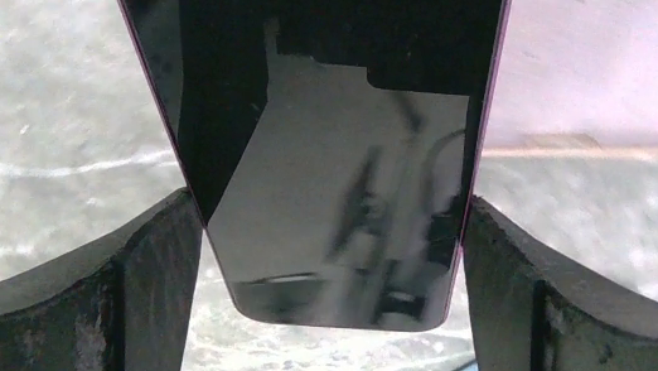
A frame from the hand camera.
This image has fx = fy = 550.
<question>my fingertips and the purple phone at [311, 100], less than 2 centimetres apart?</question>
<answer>no</answer>
